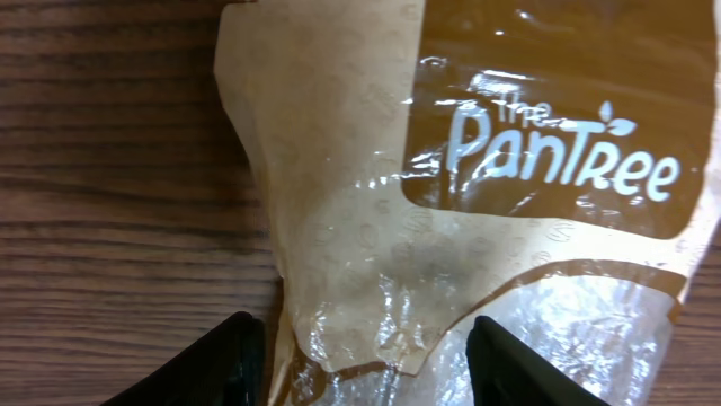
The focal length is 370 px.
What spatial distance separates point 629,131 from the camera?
77 mm

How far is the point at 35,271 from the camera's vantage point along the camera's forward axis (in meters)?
0.11

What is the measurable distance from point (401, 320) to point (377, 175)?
1.48 inches

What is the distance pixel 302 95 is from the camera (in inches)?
2.86

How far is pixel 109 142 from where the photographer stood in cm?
9.4

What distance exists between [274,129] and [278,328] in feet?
0.23

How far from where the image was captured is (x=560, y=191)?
79 mm

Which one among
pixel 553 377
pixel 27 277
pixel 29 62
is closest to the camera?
pixel 553 377

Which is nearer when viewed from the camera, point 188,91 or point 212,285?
point 188,91

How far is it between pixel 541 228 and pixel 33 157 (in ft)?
0.42

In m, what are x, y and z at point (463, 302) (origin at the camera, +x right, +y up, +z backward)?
(0.025, -0.025, -0.091)

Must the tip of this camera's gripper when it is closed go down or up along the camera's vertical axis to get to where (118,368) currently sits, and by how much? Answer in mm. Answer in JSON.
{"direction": "down", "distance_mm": 22}

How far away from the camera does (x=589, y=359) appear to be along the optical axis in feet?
0.32

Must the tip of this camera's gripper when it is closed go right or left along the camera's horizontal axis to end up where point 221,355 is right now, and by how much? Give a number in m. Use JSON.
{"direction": "left", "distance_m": 0.027}

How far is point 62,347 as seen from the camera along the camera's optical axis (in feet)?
0.39

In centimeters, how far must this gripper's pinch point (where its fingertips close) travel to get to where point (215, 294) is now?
5.0

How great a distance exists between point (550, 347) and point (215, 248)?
98mm

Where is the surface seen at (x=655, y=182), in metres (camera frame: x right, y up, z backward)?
(0.064, 0.005, -0.079)

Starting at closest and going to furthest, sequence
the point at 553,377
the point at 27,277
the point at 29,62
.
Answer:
the point at 553,377 < the point at 29,62 < the point at 27,277

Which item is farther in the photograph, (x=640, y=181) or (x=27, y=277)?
(x=27, y=277)

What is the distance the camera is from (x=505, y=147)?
2.97 inches

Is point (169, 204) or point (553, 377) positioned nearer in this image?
point (553, 377)

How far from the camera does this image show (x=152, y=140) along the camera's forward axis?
95 mm

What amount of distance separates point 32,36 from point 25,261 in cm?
6.3

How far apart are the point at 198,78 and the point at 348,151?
0.05 m

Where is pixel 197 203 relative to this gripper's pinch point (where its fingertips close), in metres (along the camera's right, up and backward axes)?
(-0.045, 0.034, -0.008)

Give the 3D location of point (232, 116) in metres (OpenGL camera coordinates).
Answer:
(-0.029, 0.020, -0.083)
